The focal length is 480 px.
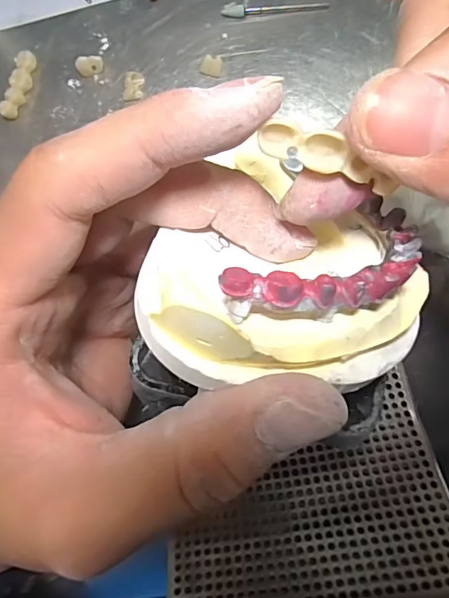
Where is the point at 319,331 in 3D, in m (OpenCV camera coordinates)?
(0.020, 0.006, 0.107)

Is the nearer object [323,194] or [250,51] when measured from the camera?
[323,194]

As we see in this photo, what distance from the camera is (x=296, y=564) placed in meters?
0.171

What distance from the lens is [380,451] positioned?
0.611ft

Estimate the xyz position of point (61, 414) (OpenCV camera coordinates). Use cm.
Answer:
(-3.9, 2.7, 11.6)

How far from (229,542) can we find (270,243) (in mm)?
117

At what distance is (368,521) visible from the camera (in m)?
0.175

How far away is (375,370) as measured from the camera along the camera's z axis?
112 mm

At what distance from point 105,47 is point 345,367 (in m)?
0.186

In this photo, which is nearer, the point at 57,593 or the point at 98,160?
the point at 98,160

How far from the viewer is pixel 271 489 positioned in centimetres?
18.7

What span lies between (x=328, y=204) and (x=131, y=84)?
14.4 cm

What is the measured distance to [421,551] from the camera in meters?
0.166

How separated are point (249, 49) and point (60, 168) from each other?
15.1cm

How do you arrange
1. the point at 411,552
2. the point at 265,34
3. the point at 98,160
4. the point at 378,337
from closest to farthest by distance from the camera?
the point at 98,160
the point at 378,337
the point at 411,552
the point at 265,34

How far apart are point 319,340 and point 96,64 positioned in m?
0.172

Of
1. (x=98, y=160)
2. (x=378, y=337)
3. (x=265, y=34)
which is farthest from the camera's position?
(x=265, y=34)

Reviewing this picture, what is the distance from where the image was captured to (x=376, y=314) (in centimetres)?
11.1

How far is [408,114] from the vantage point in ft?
0.262

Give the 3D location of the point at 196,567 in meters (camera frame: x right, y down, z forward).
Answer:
(-0.010, 0.089, 0.175)

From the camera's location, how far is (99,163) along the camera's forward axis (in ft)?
0.288

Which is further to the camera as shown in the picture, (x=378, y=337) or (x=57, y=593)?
(x=57, y=593)

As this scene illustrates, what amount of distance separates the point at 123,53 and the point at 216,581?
215mm
